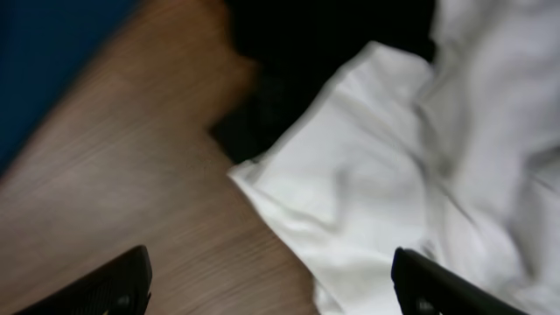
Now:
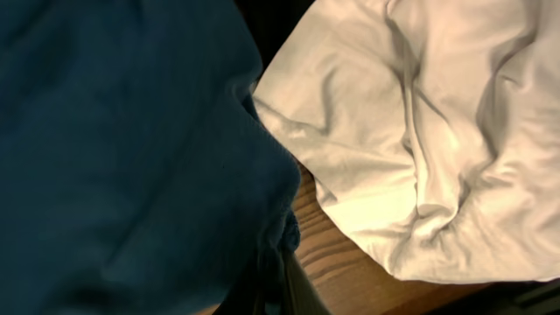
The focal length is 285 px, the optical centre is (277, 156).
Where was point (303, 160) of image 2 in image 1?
[303, 257]
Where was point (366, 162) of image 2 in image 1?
[379, 266]
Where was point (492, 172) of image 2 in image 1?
[528, 294]
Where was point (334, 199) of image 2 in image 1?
[338, 308]
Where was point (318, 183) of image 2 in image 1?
[320, 287]
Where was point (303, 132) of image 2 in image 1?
[306, 225]
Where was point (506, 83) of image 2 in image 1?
[543, 190]
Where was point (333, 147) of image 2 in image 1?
[343, 247]
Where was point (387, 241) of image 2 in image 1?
out of view
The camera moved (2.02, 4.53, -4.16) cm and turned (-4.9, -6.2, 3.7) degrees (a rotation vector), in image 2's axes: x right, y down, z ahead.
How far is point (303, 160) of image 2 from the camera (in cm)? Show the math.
Match in image 1: (303, 257)
Lens distortion: small
Without the rotation = (303, 257) rotated by (4.9, 6.2, -3.7) degrees = (339, 229)
Disparity in y = 229 − 160 = 69 px
Pixels from centre = 229 − 156 = 73 px
Depth = (focal length × move down − pixels from centre × move ahead) ÷ disparity = (285 × 4.53 − 73 × (-4.16)) ÷ 69 = (1291.05 − (-303.68)) ÷ 69 = 1594.73 ÷ 69 = 23.1 cm
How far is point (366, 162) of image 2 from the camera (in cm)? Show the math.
Match in image 1: (379, 266)
Lens distortion: small
Without the rotation = (379, 266) rotated by (4.9, 6.2, -3.7) degrees = (418, 235)
Disparity in y = 235 − 162 = 73 px
Pixels from centre = 235 − 156 = 79 px
Depth = (focal length × move down − pixels from centre × move ahead) ÷ disparity = (285 × 4.53 − 79 × (-4.16)) ÷ 73 = (1291.05 − (-328.64)) ÷ 73 = 1619.69 ÷ 73 = 22.2 cm
